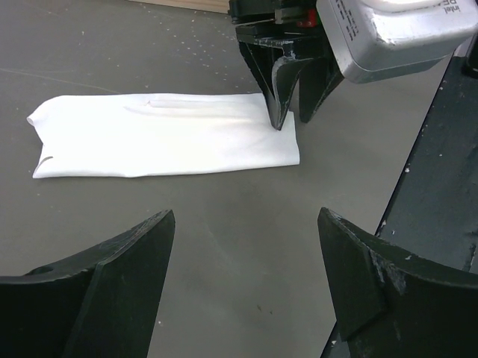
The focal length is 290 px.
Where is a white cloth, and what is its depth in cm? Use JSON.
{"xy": [130, 136], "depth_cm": 26.5}
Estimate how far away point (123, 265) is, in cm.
9.0
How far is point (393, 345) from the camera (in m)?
0.074
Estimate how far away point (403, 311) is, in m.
0.067
